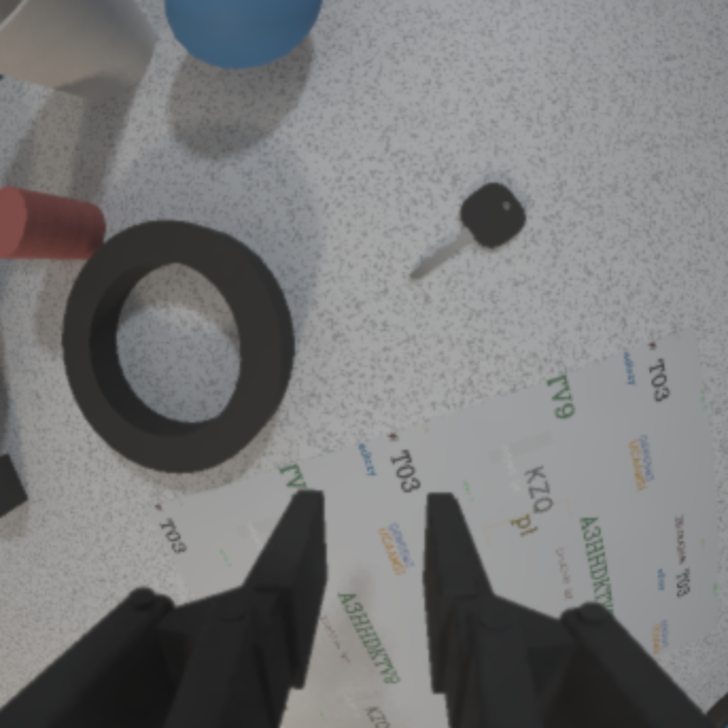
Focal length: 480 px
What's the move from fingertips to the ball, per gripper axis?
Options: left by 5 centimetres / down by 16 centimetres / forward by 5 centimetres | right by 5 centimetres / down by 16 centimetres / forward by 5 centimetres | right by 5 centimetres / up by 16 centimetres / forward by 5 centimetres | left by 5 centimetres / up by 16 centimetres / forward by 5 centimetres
left by 5 centimetres / up by 16 centimetres / forward by 5 centimetres

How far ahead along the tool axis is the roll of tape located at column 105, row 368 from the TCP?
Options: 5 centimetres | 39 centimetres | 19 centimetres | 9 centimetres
9 centimetres

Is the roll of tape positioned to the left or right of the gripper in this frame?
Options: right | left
left

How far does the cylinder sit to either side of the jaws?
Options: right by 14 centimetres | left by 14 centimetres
left by 14 centimetres

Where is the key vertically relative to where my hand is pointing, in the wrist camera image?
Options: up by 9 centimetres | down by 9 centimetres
up by 9 centimetres

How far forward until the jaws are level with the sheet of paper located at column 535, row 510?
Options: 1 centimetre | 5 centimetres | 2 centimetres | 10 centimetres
10 centimetres

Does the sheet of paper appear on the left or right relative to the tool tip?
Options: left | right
right

